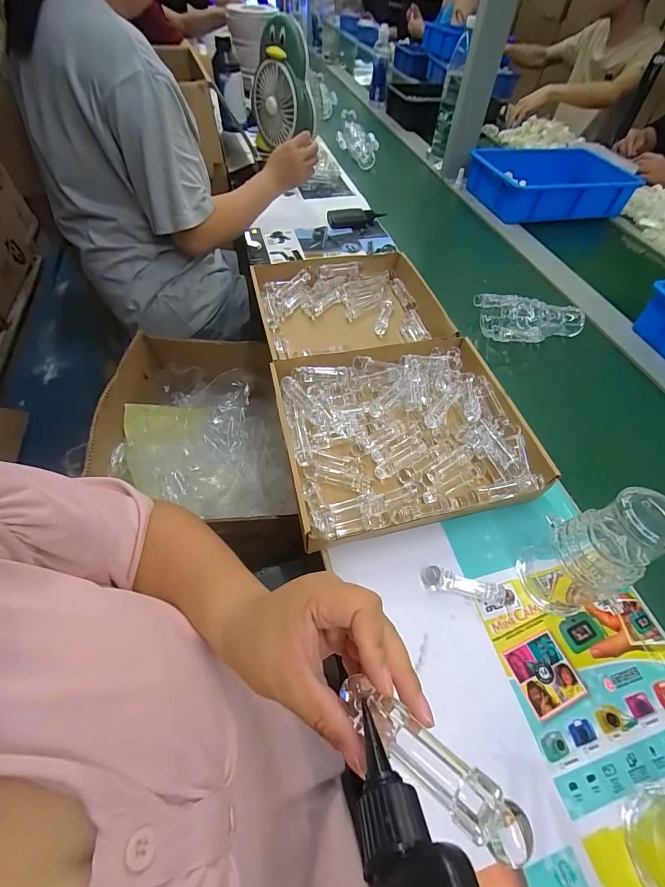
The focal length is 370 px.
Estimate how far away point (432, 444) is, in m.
0.486
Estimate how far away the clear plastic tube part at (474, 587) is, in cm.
40.9
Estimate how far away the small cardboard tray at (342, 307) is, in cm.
67.5
